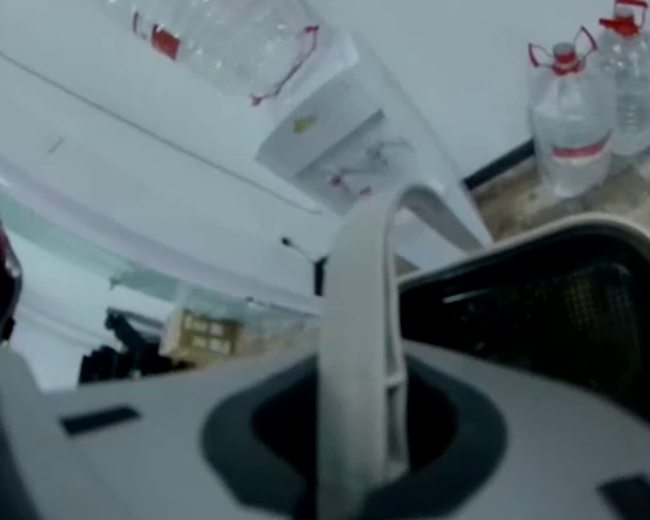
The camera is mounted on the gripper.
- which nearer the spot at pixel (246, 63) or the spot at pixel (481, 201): the spot at pixel (246, 63)
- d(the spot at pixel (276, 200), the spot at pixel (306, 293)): 54.3 cm
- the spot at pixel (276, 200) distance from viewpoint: 96.0 cm
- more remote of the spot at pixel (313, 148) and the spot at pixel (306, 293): the spot at pixel (306, 293)
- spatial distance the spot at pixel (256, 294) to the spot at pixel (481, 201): 103.8 cm
